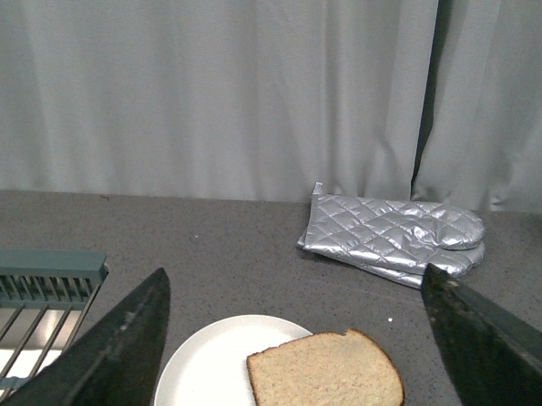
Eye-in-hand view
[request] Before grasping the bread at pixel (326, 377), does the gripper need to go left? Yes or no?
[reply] no
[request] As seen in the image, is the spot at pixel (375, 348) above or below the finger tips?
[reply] below
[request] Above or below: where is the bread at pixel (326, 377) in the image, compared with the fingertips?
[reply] below
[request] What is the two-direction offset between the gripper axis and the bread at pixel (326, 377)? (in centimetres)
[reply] right: 5.8 centimetres, down: 25.1 centimetres
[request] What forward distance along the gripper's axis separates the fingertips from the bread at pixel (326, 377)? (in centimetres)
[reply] 14.5 centimetres
